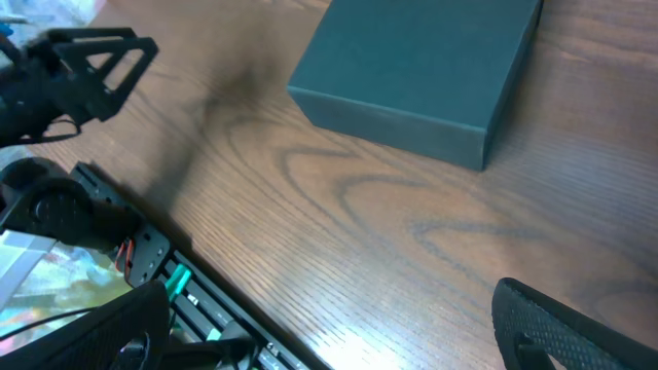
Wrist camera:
Give me the depth of the spot at [266, 119]. Answer in cm. Answer in JSON.
Answer: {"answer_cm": 45.7}
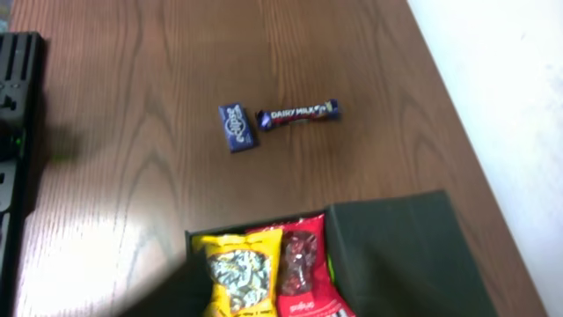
Give me the depth of the spot at [316, 96]. Answer in cm. Answer in JSON.
Answer: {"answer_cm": 52.5}
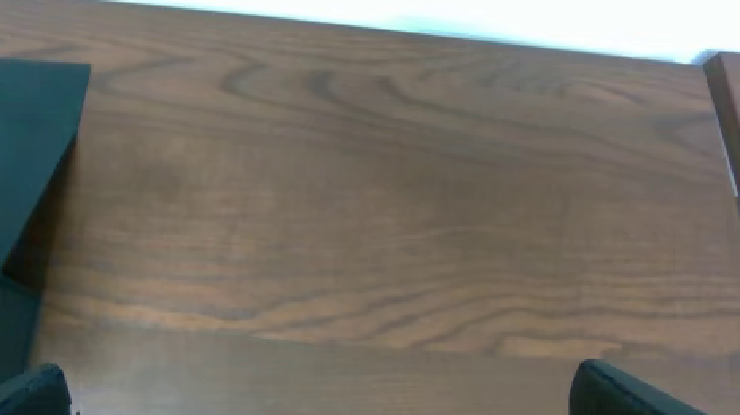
Give me the depth of the spot at [564, 271]. Answer in cm. Answer in JSON.
Answer: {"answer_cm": 52.9}
